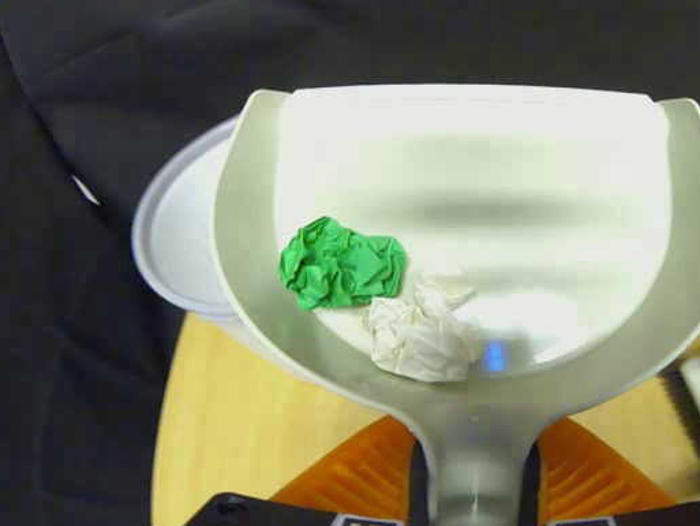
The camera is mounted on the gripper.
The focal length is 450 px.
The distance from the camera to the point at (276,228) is 17 cm.
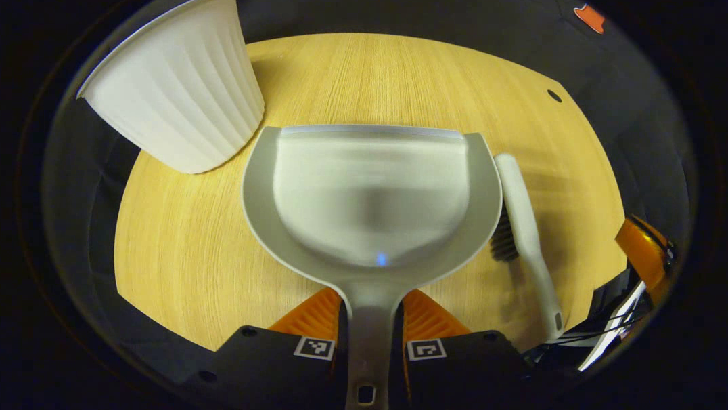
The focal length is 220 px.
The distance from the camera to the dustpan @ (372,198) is 17 cm.
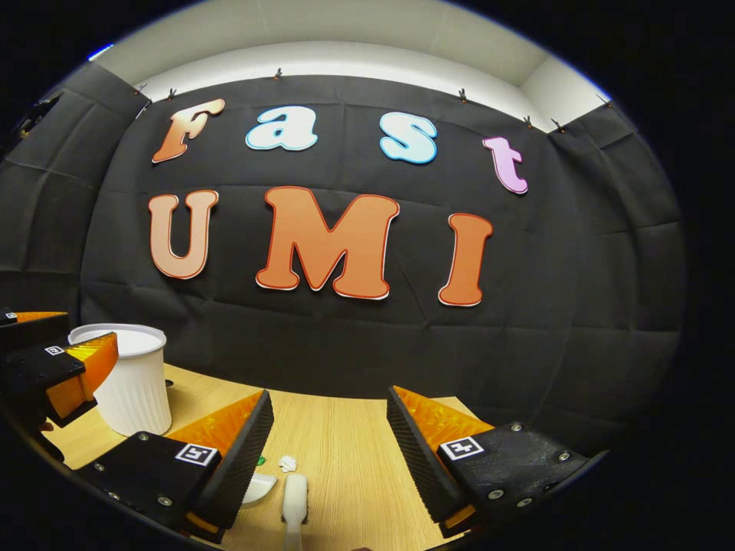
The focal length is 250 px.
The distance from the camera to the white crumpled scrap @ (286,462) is 31 cm.
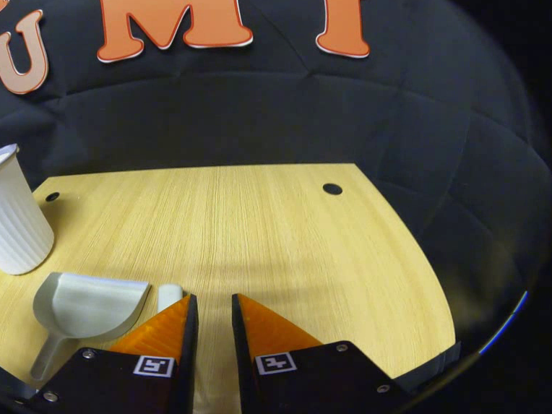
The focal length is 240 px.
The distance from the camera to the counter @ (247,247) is 39 cm.
